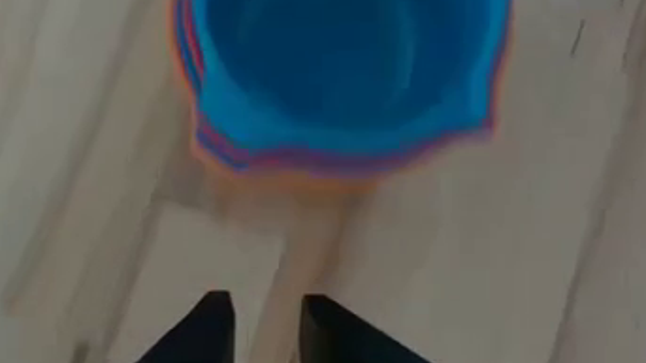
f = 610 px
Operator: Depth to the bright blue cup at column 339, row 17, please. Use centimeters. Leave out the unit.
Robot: 17.7
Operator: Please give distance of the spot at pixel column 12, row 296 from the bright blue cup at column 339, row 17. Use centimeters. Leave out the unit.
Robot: 13.3
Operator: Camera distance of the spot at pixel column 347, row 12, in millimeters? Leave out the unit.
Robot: 178
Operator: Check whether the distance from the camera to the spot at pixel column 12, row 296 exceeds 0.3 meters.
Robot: Nope
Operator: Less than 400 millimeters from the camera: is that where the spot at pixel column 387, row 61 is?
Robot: Yep
